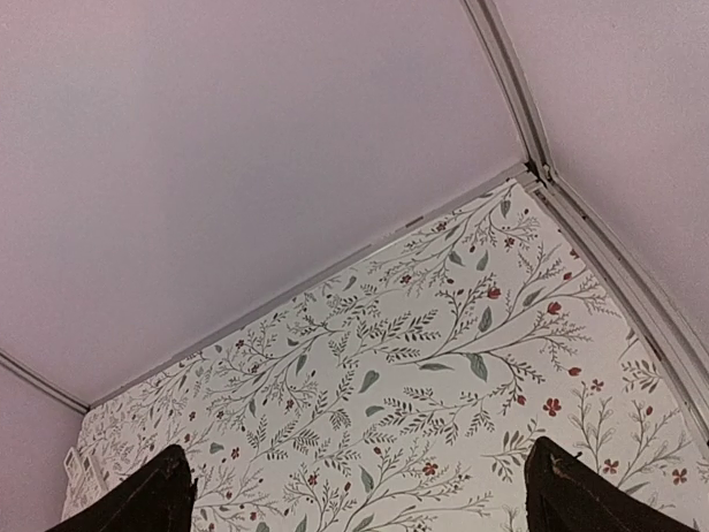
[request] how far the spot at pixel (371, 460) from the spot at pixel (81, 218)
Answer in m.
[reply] approximately 0.545 m
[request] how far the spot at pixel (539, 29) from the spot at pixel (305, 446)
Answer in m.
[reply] approximately 0.518 m
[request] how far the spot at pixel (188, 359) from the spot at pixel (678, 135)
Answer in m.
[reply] approximately 0.768 m
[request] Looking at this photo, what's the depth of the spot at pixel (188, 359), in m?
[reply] approximately 0.681 m
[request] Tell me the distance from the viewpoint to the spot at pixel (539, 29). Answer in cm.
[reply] approximately 31.0 cm
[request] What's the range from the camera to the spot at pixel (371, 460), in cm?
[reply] approximately 37.4 cm
